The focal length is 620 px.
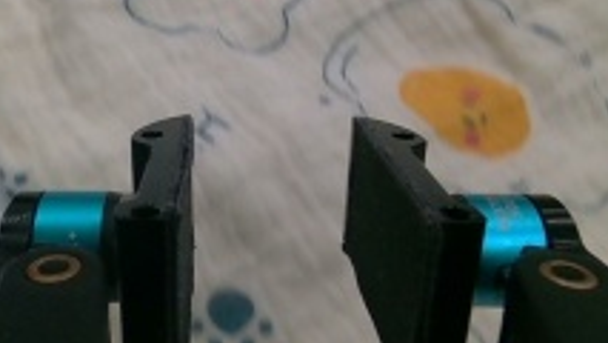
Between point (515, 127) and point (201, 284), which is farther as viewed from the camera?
point (515, 127)

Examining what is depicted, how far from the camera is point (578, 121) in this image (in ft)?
0.60

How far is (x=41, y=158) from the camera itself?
0.14 m

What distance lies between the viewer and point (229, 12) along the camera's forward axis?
6.94 inches

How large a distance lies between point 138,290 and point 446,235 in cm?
3.7

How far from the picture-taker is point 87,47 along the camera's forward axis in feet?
0.52

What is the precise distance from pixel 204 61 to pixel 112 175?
0.146 feet

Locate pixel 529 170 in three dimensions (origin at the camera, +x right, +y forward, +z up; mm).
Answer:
(58, 173, 1)

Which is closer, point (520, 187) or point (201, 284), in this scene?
point (201, 284)

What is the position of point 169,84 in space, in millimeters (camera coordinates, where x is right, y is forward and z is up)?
(-36, 159, 23)

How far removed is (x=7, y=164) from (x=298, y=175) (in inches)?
2.76

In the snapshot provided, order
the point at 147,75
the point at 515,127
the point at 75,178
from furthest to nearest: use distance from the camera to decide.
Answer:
1. the point at 515,127
2. the point at 147,75
3. the point at 75,178

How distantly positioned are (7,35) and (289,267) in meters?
0.10

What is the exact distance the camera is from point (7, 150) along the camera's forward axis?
14.0 cm

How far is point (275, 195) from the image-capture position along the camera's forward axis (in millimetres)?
151

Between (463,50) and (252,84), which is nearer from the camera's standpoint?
(252,84)

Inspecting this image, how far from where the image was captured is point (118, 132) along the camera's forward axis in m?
0.15

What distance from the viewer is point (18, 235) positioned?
0.07m

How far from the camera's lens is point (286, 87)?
168mm

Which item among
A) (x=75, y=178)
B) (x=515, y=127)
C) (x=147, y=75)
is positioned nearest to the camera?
(x=75, y=178)

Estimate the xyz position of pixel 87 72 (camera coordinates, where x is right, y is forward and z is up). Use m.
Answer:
(-0.057, 0.155, 0.026)
